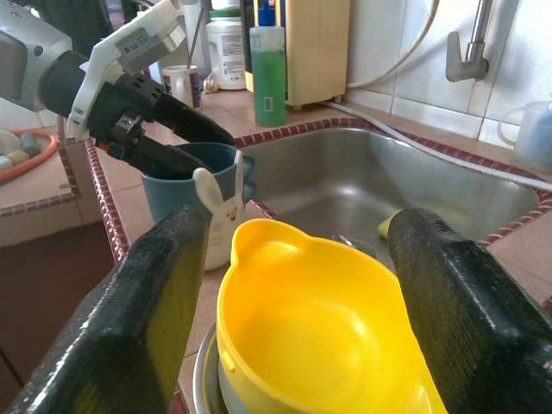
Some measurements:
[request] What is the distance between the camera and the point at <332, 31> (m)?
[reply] 0.697 m
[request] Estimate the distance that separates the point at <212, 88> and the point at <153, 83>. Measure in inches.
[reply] 28.5 in
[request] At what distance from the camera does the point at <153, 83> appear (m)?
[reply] 0.265 m
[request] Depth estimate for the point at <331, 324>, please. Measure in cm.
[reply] 21.4 cm
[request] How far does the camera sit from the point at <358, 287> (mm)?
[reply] 215 mm
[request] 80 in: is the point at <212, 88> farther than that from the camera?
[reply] No
